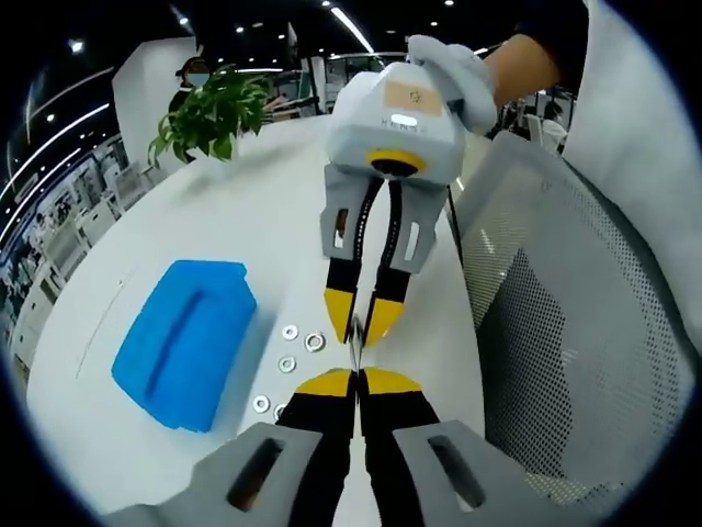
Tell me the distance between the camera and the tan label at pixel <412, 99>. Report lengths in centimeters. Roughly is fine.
8
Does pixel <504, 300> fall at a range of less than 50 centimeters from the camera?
yes
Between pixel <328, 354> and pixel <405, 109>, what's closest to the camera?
pixel <405, 109>
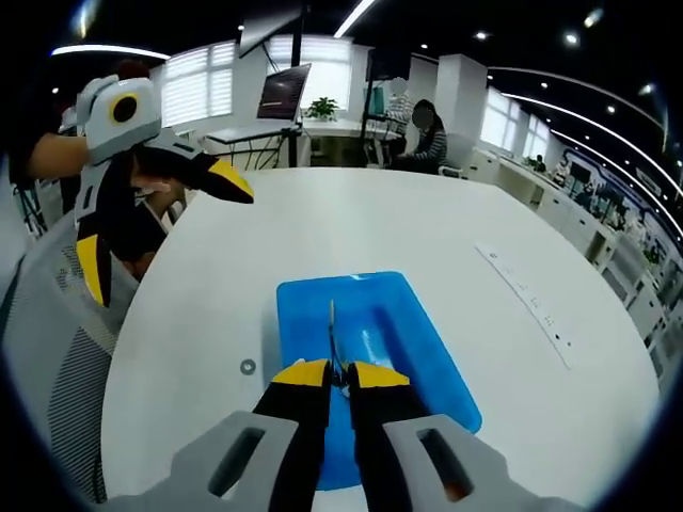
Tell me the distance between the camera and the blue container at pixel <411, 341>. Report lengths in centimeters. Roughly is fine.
19
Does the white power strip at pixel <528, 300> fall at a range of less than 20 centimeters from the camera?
no
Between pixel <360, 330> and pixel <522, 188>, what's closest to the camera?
pixel <360, 330>
